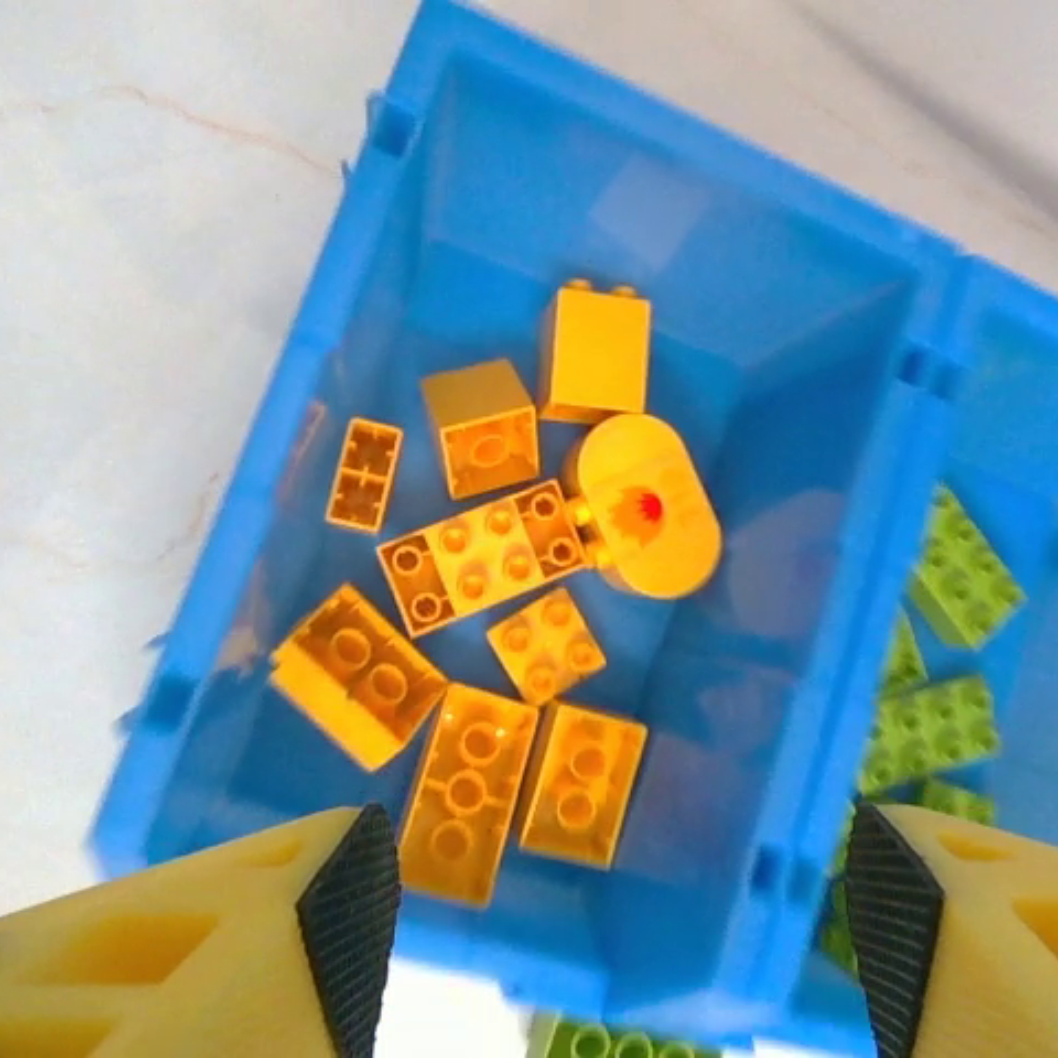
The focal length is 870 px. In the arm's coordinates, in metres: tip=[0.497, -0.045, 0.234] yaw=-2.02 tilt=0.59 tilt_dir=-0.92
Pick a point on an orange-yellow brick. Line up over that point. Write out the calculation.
Orange-yellow brick: pixel (589, 750)
Where the gripper would land: (445, 678)
Error right in the image ≈ 0.047 m
Error up in the image ≈ -0.025 m
Image right, in the arm's axes = (cos(yaw), sin(yaw)) = (cos(-2.02), sin(-2.02)) = (-0.434, -0.901)
Image up, in the arm's axes = (-sin(yaw), cos(yaw)) = (0.901, -0.434)
Move = error right · image right + error up · image up = 0.047 · (-0.434, -0.901) + (-0.025) · (0.901, -0.434) = (-0.043, -0.031) m
Target = tip + move = (0.497, -0.045) + (-0.043, -0.031) = (0.454, -0.076) m
Distance to move = √((-0.043)² + (-0.031)²) = 0.053 m
Lined up before moving (within 0.02 m)? 0.053 ≥ 0.02, so no
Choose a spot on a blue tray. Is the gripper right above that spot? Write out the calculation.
Blue tray: pixel (843, 364)
Where the gripper would land: (445, 678)
Error right in the image ≈ 0.114 m
Error up in the image ≈ 0.096 m
Image right, in the arm's axes = (cos(yaw), sin(yaw)) = (cos(-2.02), sin(-2.02)) = (-0.434, -0.901)
Image up, in the arm's axes = (-sin(yaw), cos(yaw)) = (0.901, -0.434)
Move = error right · image right + error up · image up = 0.114 · (-0.434, -0.901) + 0.096 · (0.901, -0.434) = (0.037, -0.144) m
Target = tip + move = (0.497, -0.045) + (0.037, -0.144) = (0.534, -0.189) m
Distance to move = √(0.037² + (-0.144)²) = 0.149 m
Lined up (within 0.02 m)? 0.149 ≥ 0.02, so no
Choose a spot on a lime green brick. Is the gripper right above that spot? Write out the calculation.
Lime green brick: pixel (931, 728)
Where the gripper would land: (445, 678)
Error right in the image ≈ 0.187 m
Error up in the image ≈ -0.026 m
Image right, in the arm's axes = (cos(yaw), sin(yaw)) = (cos(-2.02), sin(-2.02)) = (-0.434, -0.901)
Image up, in the arm's axes = (-sin(yaw), cos(yaw)) = (0.901, -0.434)
Move = error right · image right + error up · image up = 0.187 · (-0.434, -0.901) + (-0.026) · (0.901, -0.434) = (-0.105, -0.157) m
Target = tip + move = (0.497, -0.045) + (-0.105, -0.157) = (0.392, -0.202) m
Distance to move = √((-0.105)² + (-0.157)²) = 0.189 m
Lined up (within 0.02 m)? 0.189 ≥ 0.02, so no
